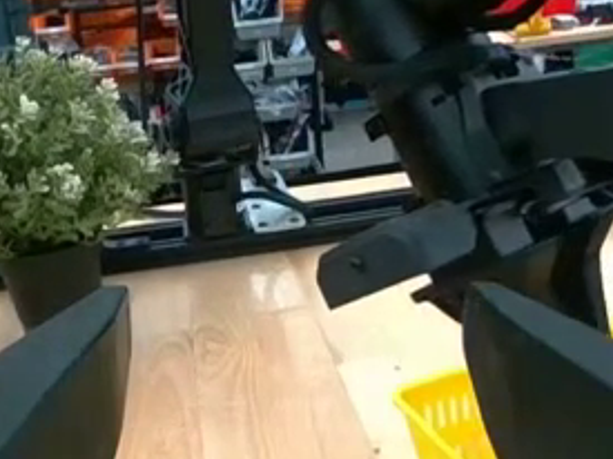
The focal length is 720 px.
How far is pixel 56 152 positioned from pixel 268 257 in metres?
0.251

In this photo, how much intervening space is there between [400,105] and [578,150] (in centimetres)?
6.9

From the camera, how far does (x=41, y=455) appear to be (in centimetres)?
6.8

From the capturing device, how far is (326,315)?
55.6cm

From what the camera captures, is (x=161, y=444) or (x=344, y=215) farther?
(x=344, y=215)

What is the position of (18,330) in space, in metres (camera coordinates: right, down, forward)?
(-0.234, 0.083, 0.566)

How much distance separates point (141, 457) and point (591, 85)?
0.304 meters

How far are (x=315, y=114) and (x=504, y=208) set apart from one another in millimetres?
2212

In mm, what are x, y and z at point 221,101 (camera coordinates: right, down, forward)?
(-75, -112, 618)

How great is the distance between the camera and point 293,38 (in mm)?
2228

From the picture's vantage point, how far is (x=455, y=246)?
0.253m

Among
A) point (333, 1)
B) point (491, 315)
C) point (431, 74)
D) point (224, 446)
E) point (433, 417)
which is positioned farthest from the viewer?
point (224, 446)

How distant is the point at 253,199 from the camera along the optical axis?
28.62 inches

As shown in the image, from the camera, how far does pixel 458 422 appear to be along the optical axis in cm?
37.0

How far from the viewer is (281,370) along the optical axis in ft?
1.607

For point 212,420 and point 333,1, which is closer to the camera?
point 333,1

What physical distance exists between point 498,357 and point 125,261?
1.959 feet

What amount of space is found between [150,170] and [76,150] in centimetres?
5.9

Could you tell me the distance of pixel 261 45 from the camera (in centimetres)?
221.7

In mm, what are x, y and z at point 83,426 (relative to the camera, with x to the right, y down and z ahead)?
(-25, 22, 80)

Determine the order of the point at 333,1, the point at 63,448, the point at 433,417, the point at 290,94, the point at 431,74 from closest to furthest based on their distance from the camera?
the point at 63,448 → the point at 431,74 → the point at 333,1 → the point at 433,417 → the point at 290,94

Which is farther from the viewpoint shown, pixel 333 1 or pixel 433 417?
pixel 433 417

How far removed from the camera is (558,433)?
85 millimetres
